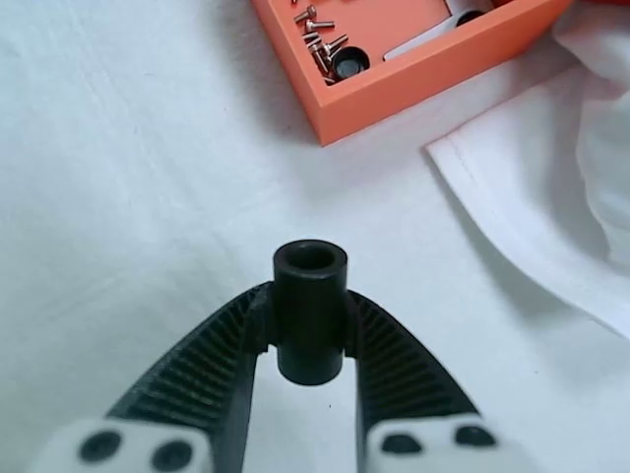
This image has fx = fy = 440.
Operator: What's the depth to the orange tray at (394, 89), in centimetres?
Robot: Somewhere near 16cm.
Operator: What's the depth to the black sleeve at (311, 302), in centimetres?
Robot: Somewhere near 12cm.
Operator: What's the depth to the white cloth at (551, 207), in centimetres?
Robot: Somewhere near 19cm.
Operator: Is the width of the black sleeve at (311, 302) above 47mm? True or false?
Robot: False
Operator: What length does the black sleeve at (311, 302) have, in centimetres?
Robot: Somewhere around 4cm.
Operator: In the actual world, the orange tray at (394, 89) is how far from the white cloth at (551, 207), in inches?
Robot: About 3in apart.
